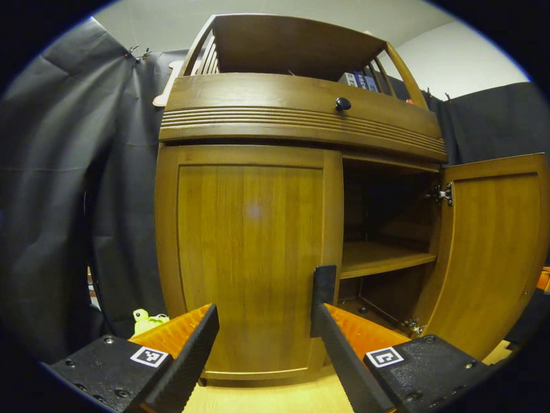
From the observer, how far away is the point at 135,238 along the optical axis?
580mm

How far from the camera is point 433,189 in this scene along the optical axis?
1.174 feet

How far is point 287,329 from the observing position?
0.905 feet

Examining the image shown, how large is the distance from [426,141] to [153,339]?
0.50 meters

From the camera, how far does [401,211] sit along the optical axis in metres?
0.48

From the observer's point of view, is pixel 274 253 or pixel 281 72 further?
pixel 281 72

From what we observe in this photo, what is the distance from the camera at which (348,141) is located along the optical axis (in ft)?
0.94

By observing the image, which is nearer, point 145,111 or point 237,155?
point 237,155

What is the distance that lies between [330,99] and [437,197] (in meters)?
0.32

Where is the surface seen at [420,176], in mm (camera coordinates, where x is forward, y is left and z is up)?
(400, -346, 85)

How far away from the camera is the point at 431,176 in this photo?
0.36m

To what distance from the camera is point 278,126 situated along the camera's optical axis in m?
0.27

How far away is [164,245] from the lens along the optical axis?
0.811ft

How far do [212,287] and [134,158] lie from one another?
0.60 metres

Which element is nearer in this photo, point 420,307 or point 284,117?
point 284,117

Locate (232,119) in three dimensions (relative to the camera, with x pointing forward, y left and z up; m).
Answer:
(0.265, 0.059, 0.142)

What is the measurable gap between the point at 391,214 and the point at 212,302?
20.35 inches
